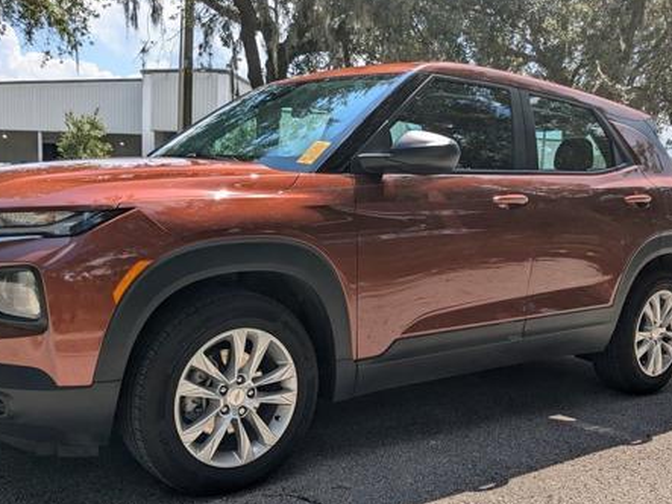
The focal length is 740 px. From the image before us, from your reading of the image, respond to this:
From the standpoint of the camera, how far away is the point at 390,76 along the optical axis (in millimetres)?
3748

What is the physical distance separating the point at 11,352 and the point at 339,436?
1.82 meters

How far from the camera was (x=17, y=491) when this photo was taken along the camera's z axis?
2.94 metres

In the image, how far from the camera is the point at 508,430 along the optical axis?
13.4ft

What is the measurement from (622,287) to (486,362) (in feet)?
3.86

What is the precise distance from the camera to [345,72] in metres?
4.07

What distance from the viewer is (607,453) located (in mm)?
3812

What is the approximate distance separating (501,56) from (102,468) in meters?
14.1

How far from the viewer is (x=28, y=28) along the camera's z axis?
1474cm

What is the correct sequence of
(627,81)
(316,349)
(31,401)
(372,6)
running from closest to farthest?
1. (31,401)
2. (316,349)
3. (372,6)
4. (627,81)

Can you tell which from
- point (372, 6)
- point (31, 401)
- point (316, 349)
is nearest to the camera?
point (31, 401)

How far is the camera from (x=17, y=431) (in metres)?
2.61

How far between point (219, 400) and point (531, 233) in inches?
74.8

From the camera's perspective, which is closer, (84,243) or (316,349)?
(84,243)

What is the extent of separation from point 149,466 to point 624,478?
2189 mm

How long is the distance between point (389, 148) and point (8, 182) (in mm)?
1632

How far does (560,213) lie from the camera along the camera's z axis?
406cm

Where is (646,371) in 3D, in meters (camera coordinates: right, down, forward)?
(2.00, 0.77, 4.81)

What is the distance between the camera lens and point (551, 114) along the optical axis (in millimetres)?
4363

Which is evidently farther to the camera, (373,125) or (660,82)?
(660,82)

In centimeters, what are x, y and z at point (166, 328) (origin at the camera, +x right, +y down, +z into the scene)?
(-64, 29, 278)

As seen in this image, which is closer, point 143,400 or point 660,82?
point 143,400

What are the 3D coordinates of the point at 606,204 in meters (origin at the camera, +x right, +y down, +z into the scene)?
(1.55, -0.27, 4.34)
